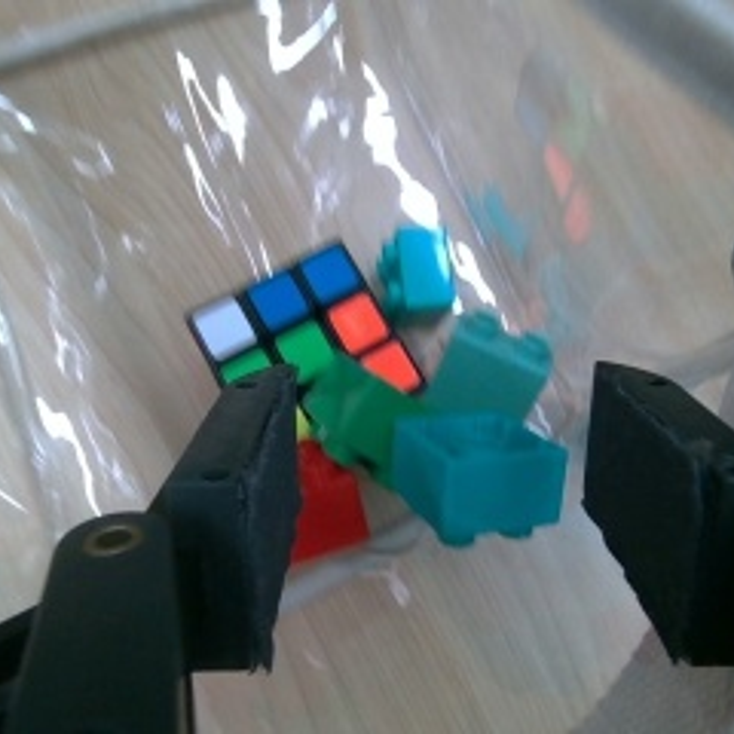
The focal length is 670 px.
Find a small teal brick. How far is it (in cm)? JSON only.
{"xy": [423, 273], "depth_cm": 24.0}
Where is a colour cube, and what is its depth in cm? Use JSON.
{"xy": [298, 322], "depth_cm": 20.5}
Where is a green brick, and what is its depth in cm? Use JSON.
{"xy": [359, 414], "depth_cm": 17.4}
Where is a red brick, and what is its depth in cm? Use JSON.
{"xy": [331, 506], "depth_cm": 17.0}
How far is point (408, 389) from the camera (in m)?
0.21
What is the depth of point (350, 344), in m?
0.21
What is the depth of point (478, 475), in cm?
15.0
